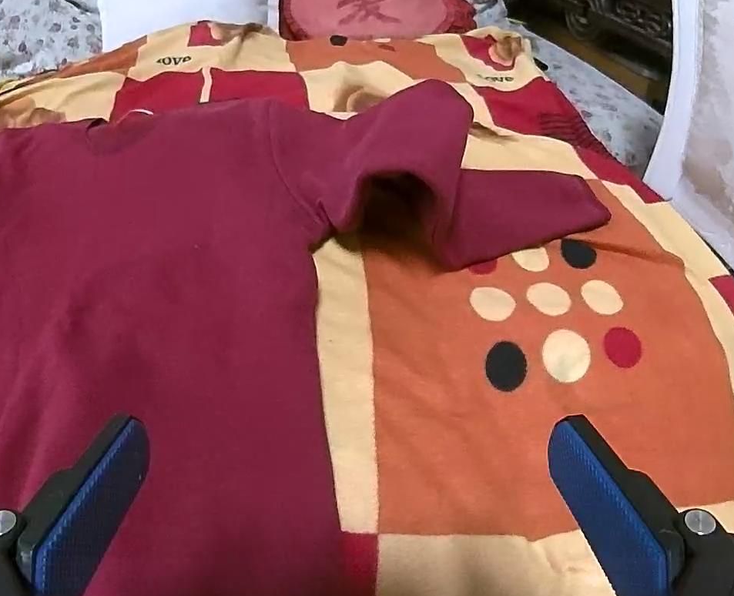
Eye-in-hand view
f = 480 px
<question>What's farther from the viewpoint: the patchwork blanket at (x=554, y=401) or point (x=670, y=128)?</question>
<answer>Point (x=670, y=128).</answer>
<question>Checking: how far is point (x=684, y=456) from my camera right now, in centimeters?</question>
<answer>23.0 centimeters.</answer>
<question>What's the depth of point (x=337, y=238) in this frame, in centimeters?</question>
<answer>36.7 centimeters.</answer>
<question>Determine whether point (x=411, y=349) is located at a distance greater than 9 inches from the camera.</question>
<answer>Yes.</answer>
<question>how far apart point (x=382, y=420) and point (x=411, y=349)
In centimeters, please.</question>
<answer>5.8 centimeters.</answer>
